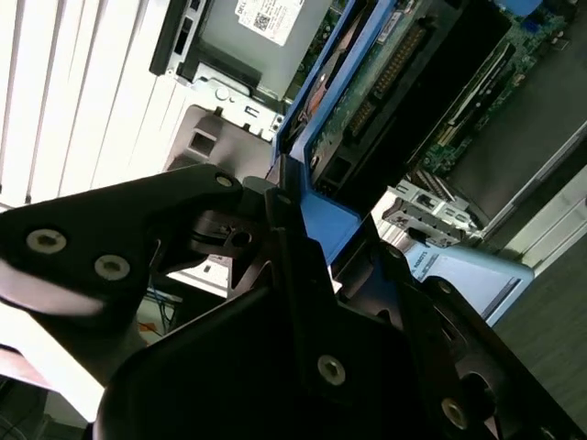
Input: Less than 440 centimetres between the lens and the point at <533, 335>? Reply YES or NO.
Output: YES
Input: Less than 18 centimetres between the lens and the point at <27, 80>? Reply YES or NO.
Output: NO
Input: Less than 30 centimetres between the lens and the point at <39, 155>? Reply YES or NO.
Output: NO
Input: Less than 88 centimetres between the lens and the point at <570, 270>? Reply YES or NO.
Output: NO
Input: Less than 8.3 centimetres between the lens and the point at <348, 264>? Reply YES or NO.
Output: NO
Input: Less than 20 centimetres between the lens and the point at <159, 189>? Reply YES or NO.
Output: YES
